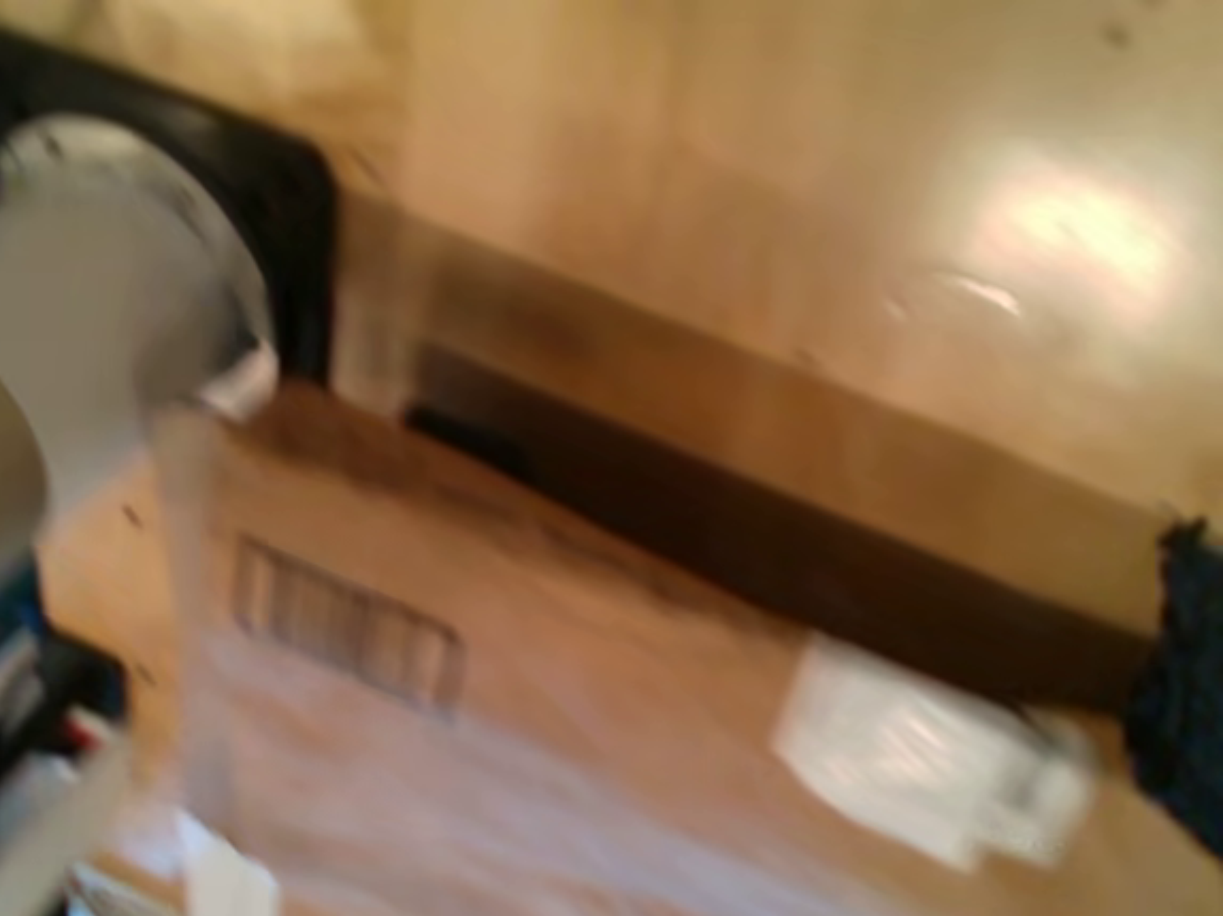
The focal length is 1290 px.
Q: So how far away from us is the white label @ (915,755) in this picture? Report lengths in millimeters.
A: Approx. 368 mm
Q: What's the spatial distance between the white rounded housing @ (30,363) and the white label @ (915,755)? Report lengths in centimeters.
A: Approx. 28.0 cm
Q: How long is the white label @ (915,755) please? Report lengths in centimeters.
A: Approx. 8.5 cm
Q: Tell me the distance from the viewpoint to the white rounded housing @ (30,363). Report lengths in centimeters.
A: Approx. 38.5 cm
